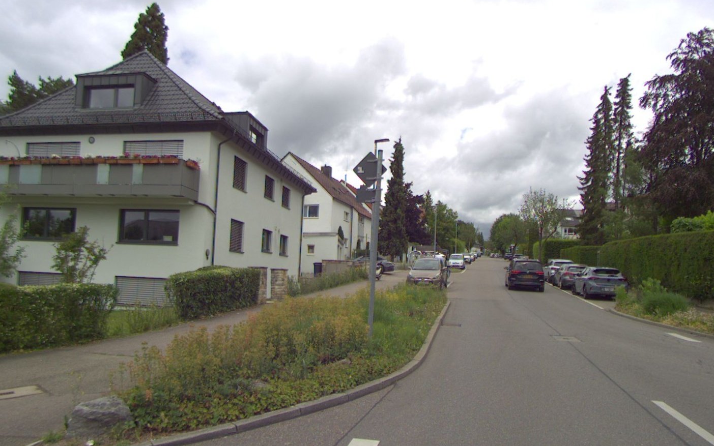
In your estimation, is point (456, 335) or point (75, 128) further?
point (75, 128)

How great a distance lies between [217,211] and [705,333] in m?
16.9

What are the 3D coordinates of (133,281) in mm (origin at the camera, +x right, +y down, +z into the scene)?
(-9201, 2328, 20037)

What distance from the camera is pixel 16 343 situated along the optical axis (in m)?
8.35

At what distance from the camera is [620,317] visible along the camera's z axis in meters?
15.0

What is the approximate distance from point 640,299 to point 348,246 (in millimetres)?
40583

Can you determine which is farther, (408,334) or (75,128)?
(75,128)

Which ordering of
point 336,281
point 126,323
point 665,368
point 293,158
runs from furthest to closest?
1. point 293,158
2. point 336,281
3. point 126,323
4. point 665,368

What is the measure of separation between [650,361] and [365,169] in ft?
17.8

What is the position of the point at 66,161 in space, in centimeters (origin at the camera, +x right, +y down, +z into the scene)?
(-1150, -233, 1940)

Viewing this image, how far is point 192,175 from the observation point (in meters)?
19.6

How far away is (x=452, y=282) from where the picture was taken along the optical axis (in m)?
27.8

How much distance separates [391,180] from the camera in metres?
53.2

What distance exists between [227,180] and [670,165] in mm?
36480

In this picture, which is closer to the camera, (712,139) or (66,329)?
(66,329)

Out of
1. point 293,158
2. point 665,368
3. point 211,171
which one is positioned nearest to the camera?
point 665,368

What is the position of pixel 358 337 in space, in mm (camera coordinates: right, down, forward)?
(4, 1679, 7540)

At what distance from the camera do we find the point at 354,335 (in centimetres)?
727

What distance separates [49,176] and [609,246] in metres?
30.5

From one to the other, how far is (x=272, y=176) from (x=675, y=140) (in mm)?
32818

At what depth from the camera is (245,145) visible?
23.1 meters

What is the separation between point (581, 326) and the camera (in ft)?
40.7

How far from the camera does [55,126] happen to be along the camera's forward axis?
21.1 metres
